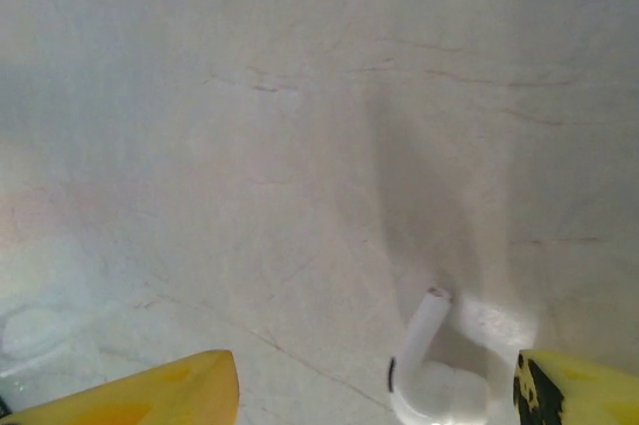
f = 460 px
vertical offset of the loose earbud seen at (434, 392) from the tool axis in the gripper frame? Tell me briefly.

1 centimetre down in the wrist view.

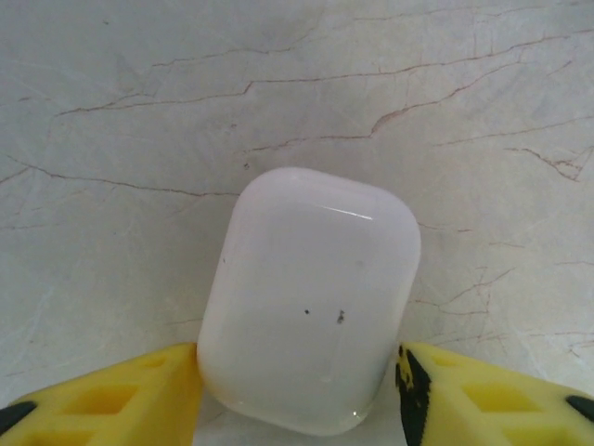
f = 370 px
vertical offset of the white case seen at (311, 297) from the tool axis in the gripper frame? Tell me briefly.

2 centimetres up in the wrist view.

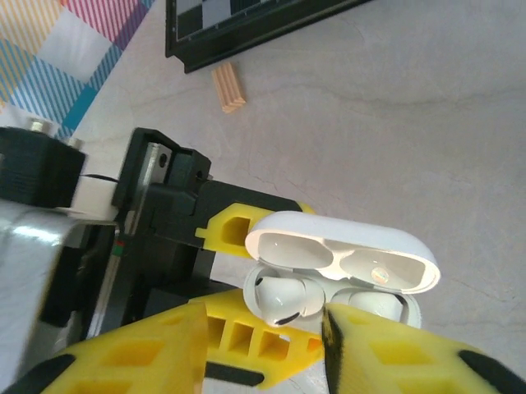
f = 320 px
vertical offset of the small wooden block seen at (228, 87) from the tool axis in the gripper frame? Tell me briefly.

2 centimetres up in the wrist view.

